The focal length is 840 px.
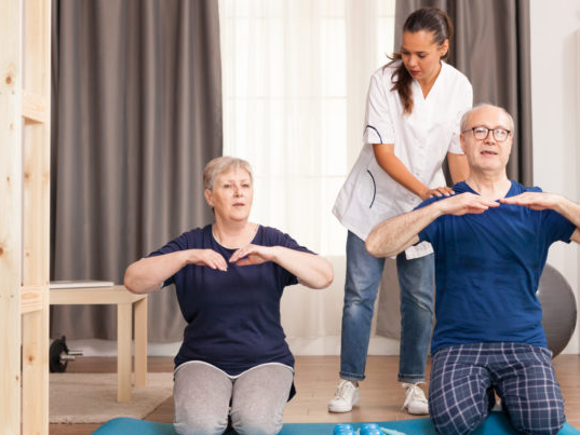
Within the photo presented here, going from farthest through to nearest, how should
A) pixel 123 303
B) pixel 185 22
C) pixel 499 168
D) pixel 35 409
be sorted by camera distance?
pixel 185 22, pixel 123 303, pixel 499 168, pixel 35 409

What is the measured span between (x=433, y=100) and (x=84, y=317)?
8.37 ft

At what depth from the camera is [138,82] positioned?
15.8 ft

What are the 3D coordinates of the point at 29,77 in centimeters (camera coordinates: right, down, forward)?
(-60, -32, 196)

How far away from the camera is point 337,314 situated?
15.7ft

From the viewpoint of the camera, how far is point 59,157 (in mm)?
4783

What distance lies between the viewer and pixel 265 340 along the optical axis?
2772mm

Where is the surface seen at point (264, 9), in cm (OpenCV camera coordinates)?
(-15, -120, 483)

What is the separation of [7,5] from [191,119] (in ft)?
9.73

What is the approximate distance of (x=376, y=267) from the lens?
325 cm

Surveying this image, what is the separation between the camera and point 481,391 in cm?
260

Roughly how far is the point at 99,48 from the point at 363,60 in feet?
4.90

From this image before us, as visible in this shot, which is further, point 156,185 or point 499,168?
point 156,185

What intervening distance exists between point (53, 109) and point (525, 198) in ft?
10.7

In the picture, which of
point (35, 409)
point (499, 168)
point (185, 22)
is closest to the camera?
point (35, 409)

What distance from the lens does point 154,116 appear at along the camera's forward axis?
4748mm

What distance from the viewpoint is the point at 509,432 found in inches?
106

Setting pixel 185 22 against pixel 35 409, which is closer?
pixel 35 409

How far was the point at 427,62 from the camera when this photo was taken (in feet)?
10.2

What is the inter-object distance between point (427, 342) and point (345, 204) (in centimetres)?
62

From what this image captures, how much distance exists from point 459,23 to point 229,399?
2.75m

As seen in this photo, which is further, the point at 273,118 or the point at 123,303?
the point at 273,118

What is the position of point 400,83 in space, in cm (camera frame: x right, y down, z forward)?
(42, -51, 319)
